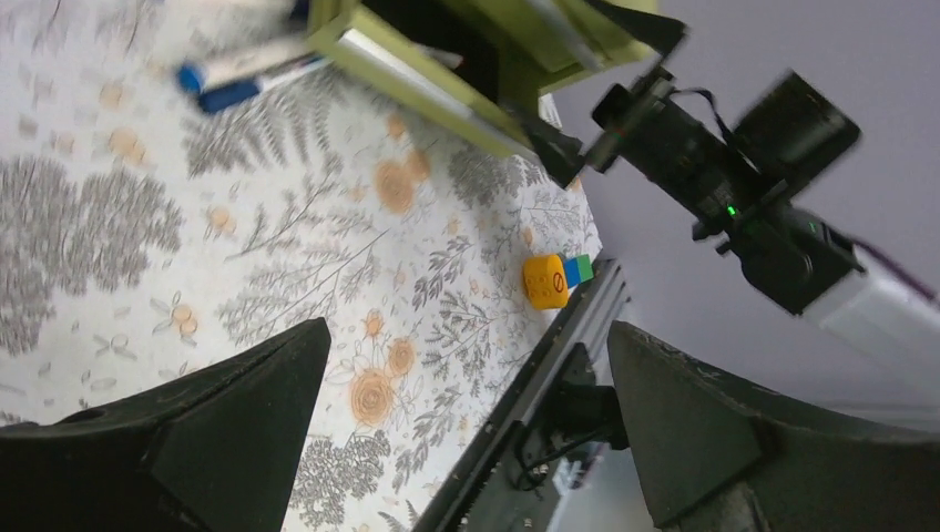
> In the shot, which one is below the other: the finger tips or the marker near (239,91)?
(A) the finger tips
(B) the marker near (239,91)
A
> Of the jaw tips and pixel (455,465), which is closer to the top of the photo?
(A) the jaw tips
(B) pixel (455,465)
A
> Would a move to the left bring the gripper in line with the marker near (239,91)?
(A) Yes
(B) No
A
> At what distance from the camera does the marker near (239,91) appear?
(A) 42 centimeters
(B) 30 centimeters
B
